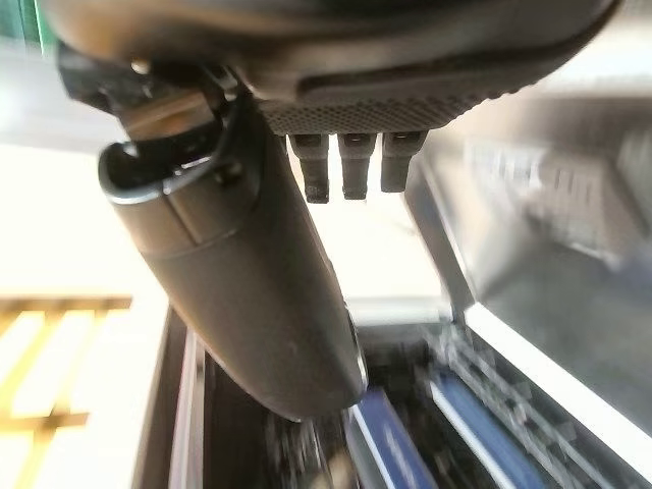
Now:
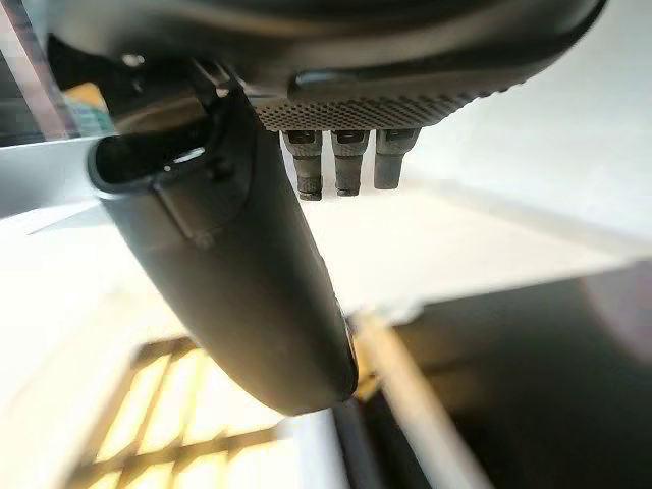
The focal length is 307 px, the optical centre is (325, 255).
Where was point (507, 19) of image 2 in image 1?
on the gripper
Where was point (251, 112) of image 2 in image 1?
on the gripper
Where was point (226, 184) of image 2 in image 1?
on the gripper
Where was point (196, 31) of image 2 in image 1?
on the gripper
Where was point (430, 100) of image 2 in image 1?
on the gripper
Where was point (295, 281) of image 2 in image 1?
on the gripper
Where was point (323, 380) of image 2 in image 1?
on the gripper
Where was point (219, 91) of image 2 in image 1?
on the gripper
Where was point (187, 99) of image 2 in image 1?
on the gripper
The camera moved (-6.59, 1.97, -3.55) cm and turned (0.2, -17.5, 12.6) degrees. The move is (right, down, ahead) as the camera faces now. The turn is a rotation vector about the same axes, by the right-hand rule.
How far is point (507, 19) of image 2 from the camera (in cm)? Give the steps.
Same point in image 1: it moves with the camera, so can't triangulate
Depth by eye ≈ 4.2 cm
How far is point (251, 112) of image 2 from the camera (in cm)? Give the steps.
Same point in image 1: it moves with the camera, so can't triangulate
Depth by eye ≈ 5.9 cm
